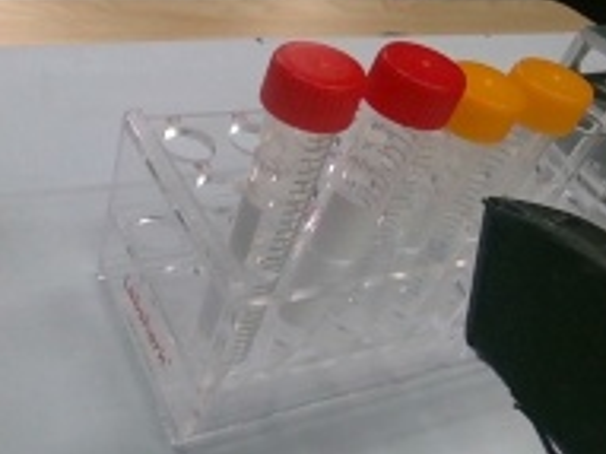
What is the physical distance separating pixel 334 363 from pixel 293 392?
0.055ft

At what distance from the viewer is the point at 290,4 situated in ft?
1.800

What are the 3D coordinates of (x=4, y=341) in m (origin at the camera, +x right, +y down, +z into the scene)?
(-0.100, 0.039, 0.218)

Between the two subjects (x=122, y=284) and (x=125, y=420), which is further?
(x=122, y=284)

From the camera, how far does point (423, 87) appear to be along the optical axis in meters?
0.157

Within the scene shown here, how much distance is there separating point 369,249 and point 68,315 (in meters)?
0.110

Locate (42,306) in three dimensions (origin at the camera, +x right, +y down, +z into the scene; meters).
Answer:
(-0.093, 0.029, 0.234)

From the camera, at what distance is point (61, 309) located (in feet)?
0.775

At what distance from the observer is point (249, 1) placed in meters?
0.536

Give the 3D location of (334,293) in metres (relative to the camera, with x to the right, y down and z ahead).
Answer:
(0.007, 0.018, 0.191)

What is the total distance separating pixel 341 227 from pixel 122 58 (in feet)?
0.788

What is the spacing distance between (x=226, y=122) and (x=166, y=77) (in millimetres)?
163

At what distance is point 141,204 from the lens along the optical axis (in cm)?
23.7

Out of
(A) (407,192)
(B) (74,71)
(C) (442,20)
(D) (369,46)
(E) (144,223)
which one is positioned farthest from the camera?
(C) (442,20)

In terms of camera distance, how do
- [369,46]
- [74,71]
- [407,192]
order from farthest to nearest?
[369,46], [74,71], [407,192]

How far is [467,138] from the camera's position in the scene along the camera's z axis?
179 millimetres

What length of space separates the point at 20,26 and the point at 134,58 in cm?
9.3

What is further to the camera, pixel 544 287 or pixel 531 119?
pixel 531 119

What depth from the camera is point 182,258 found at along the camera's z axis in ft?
0.763

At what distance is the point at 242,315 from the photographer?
180 millimetres

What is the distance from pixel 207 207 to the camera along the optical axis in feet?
0.637

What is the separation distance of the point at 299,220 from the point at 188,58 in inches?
9.96
